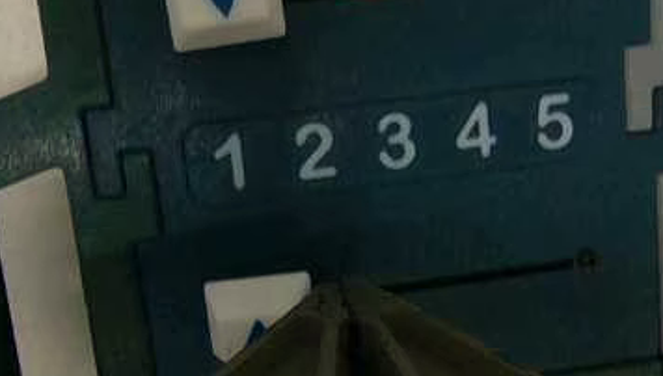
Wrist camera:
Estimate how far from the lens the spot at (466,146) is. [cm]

15.1 cm

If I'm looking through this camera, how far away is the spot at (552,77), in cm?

15.1 cm

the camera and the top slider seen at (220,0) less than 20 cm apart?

yes

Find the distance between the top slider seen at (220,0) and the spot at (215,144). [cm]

2.9 cm

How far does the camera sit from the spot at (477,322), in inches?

6.2 in

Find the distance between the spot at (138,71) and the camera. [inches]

5.5 in

